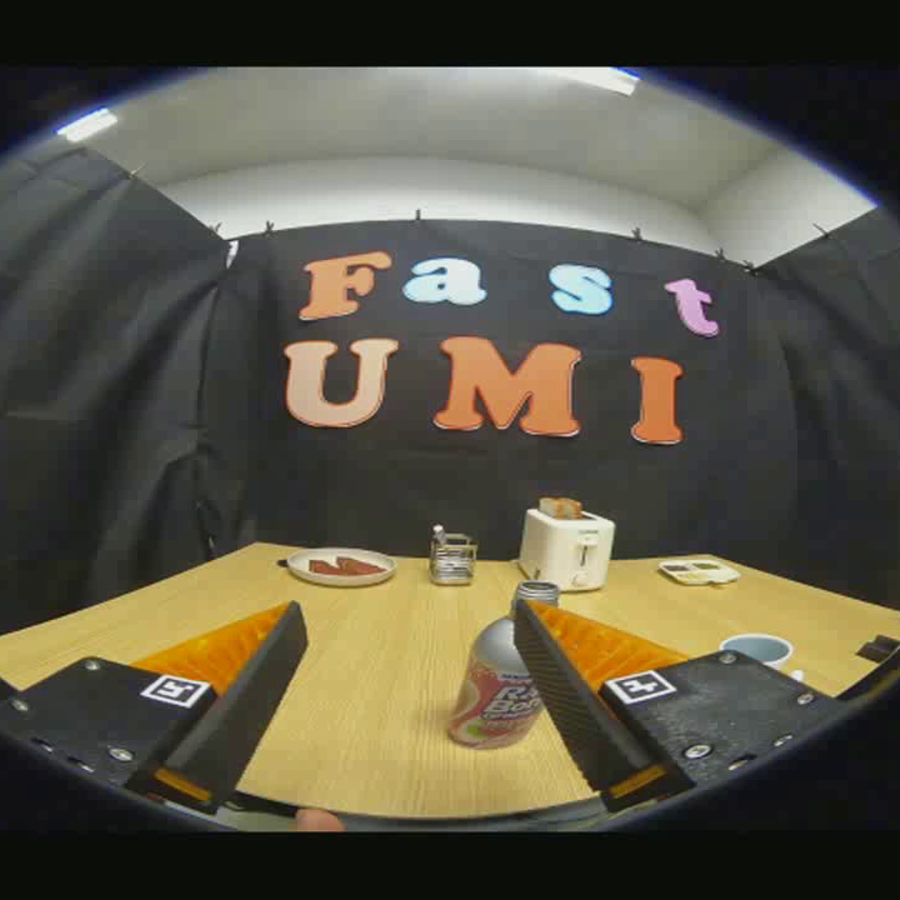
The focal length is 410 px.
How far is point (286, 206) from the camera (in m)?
1.110
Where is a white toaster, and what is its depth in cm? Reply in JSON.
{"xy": [568, 545], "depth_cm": 59.2}
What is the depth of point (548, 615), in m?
0.128
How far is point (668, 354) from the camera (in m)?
0.804
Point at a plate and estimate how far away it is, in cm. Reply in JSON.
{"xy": [323, 554], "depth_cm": 81.7}
